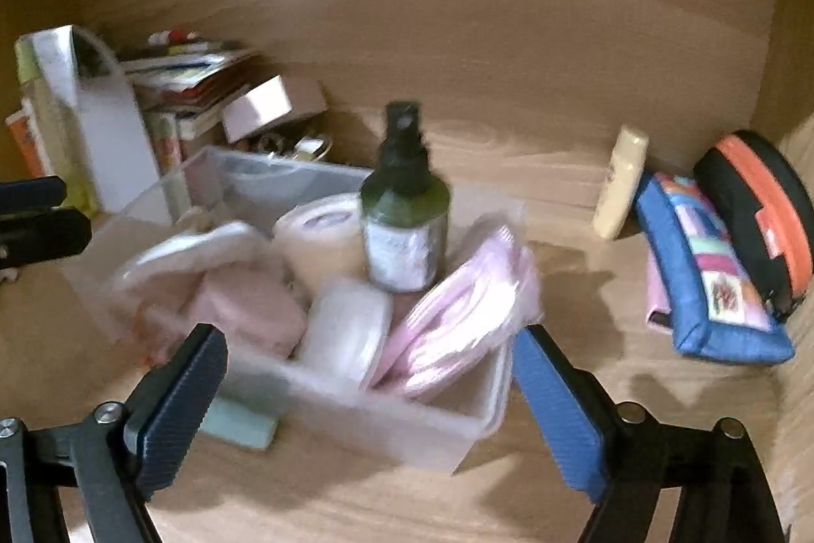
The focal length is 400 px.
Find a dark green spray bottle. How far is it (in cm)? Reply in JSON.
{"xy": [405, 208], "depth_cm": 16.5}
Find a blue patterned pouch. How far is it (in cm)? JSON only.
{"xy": [703, 287], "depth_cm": 18.5}
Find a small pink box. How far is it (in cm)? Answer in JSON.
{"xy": [261, 106], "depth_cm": 32.2}
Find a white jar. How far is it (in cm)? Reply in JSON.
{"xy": [345, 329], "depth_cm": 17.4}
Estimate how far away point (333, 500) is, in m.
0.167
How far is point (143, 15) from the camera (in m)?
0.369
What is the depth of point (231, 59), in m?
0.324
